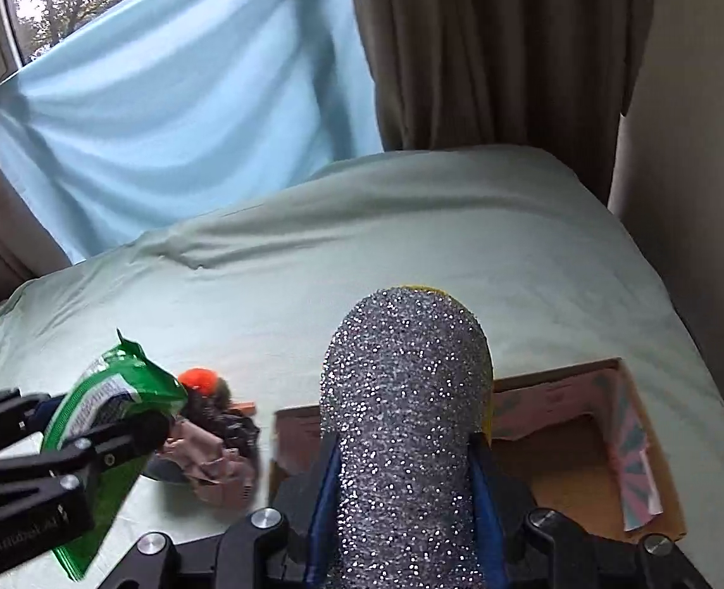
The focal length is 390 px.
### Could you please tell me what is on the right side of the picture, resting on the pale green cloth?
It is an open, shallow cardboard box with pink and teal patterned paper along its inner sides.

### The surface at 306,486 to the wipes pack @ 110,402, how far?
4.2 inches

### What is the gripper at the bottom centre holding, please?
A glittery silver object with a rounded top

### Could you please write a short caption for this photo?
Robot grippers work above a cloth-covered surface with an open cardboard box and a few small items on it.

